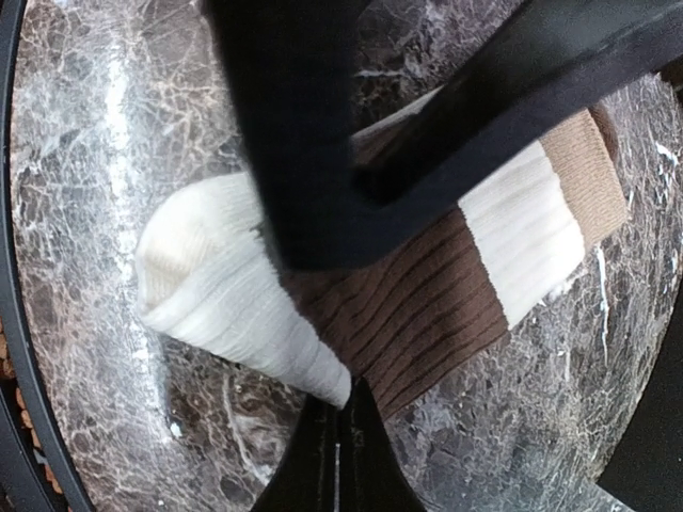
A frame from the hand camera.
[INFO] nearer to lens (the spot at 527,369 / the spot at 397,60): The spot at 397,60
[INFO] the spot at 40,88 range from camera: 76 mm
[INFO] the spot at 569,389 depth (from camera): 144 mm
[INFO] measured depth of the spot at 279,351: 89 mm
